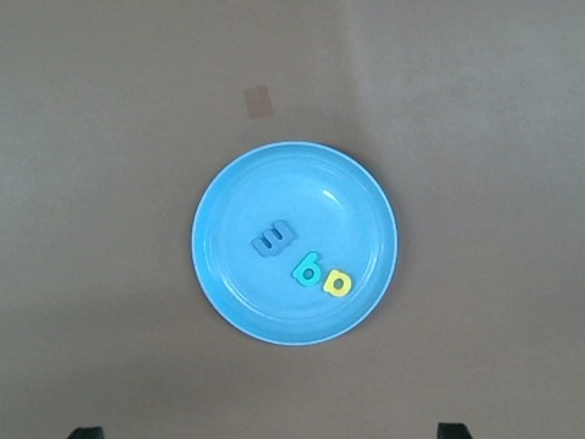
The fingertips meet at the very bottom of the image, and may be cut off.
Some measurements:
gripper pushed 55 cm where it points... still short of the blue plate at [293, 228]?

no

